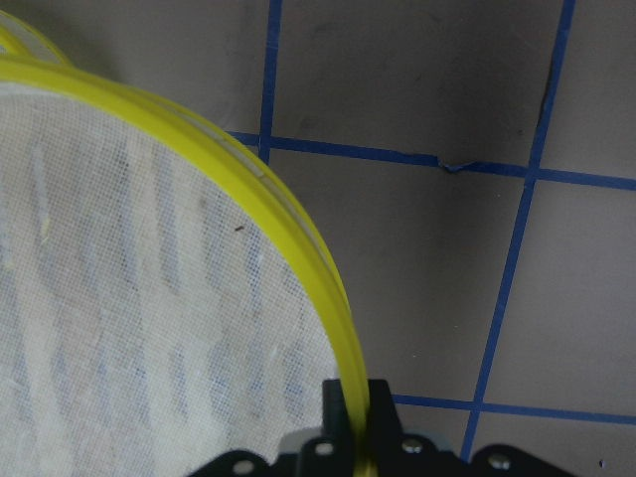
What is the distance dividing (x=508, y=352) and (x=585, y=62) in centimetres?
26.9

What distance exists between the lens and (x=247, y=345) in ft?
0.542

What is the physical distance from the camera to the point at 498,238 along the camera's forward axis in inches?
16.55

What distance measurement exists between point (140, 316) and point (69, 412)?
55 mm

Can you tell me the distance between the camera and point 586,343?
44.8 centimetres

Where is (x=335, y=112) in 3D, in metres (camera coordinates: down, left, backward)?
(-0.108, -0.014, -0.391)

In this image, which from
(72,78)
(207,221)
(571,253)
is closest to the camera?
(72,78)

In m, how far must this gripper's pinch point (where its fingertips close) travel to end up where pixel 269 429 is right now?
0.035

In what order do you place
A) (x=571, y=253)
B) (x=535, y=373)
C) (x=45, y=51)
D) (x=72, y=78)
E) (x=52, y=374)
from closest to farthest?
(x=72, y=78)
(x=52, y=374)
(x=45, y=51)
(x=571, y=253)
(x=535, y=373)

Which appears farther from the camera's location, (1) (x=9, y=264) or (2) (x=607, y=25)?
(2) (x=607, y=25)

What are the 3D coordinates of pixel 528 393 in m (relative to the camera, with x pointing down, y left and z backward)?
(0.153, -0.209, -0.462)

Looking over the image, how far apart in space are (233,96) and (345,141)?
0.102m

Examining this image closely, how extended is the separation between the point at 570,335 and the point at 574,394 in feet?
0.217

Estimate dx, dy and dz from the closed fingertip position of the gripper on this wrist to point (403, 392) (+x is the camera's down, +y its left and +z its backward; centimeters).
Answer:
(9.4, -7.2, -30.0)

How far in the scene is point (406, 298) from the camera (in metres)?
0.435

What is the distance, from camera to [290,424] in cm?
16.8

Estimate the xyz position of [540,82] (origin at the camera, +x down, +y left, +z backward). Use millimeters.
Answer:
(-132, -185, -385)

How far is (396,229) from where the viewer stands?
1.370 feet

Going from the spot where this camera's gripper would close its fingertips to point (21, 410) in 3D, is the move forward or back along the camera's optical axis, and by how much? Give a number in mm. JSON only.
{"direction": "forward", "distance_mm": 22}

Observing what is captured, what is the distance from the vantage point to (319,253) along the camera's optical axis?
5.08 inches

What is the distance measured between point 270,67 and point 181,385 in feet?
0.939

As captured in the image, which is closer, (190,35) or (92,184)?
(92,184)

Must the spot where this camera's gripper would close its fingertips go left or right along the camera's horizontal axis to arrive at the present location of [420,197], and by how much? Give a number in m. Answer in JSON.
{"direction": "right", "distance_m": 0.078}

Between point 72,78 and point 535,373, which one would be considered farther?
point 535,373

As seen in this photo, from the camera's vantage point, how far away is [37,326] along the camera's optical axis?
0.174 meters

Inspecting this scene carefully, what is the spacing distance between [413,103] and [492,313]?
21.0 cm

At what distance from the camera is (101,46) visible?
1.235 ft
